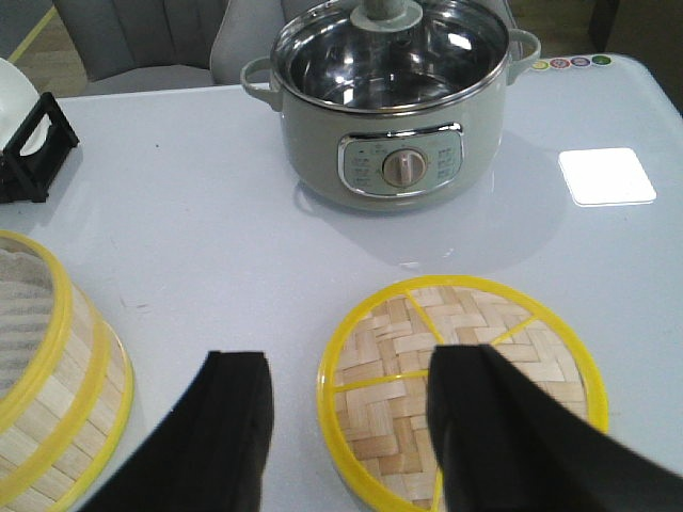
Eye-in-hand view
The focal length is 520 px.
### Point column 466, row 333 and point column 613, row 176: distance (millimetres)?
293

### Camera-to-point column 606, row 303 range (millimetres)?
481

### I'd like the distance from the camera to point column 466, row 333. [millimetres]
430

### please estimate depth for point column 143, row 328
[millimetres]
504

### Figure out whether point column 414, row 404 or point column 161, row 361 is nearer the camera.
point column 414, row 404

